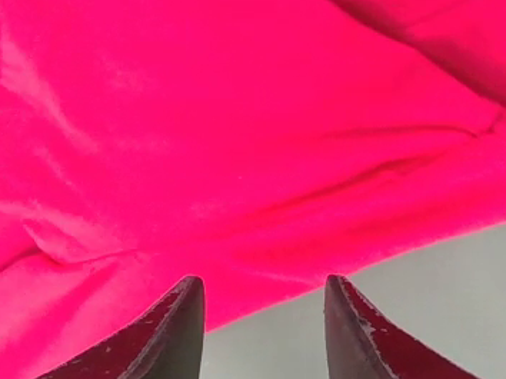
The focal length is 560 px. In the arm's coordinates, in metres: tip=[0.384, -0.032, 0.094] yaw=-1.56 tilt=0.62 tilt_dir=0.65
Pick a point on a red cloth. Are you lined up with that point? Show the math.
Red cloth: at (113, 76)
Where the gripper would land if lowered straight down: (341, 192)
Gap right in the image ≈ -0.099 m
Gap up in the image ≈ 0.037 m
Image right, in the arm's axes = (cos(yaw), sin(yaw)) = (cos(-1.56), sin(-1.56)) = (0.011, -1.000)
Image up, in the arm's axes = (-sin(yaw), cos(yaw)) = (1.000, 0.011)
Move = gap right × image right + gap up × image up = -0.099 × (0.011, -1.000) + 0.037 × (1.000, 0.011) = (0.036, 0.099) m
New position = tip + move = (0.384, -0.032) + (0.036, 0.099) = (0.420, 0.067) m
Distance to move = √(0.036² + 0.099²) = 0.105 m
Lined up (within 0.02 m)? 0.105 ≥ 0.02, so no
